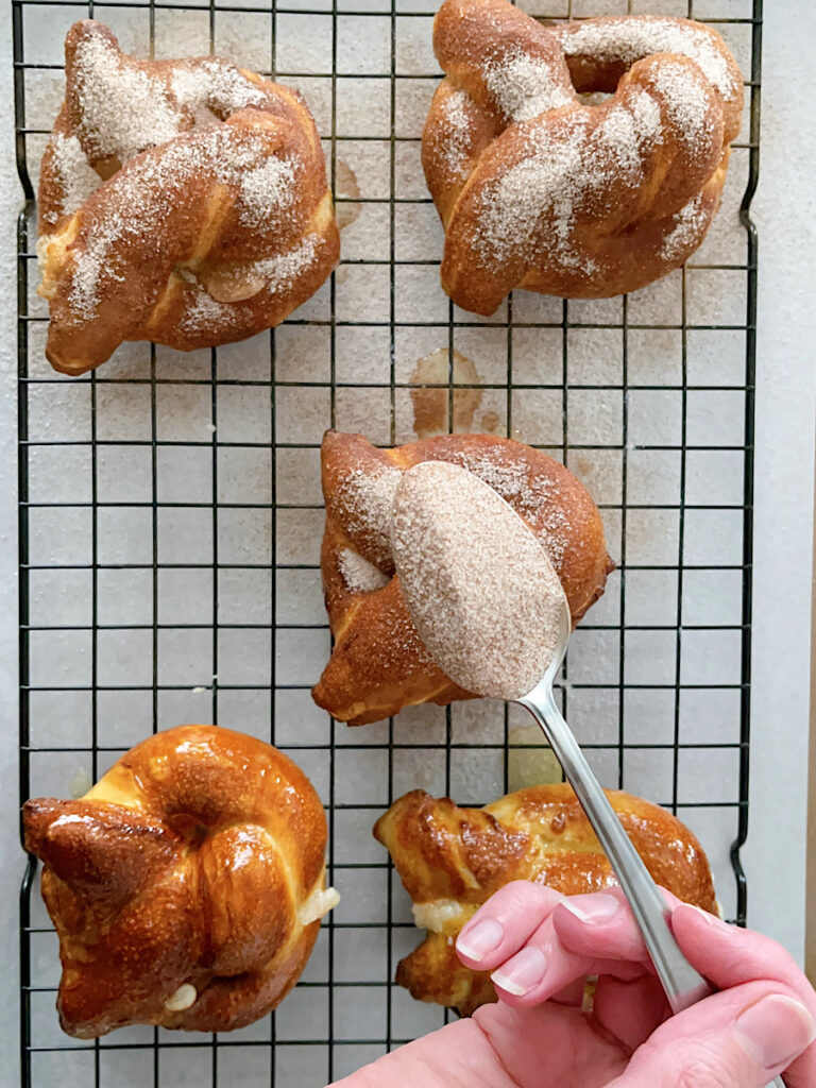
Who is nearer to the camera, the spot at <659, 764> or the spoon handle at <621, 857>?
spoon handle at <621, 857>
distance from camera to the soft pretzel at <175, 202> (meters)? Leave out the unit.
0.41
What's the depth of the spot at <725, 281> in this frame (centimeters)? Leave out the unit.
46
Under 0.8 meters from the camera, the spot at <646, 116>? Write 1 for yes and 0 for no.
1
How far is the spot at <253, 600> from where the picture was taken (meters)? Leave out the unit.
0.46
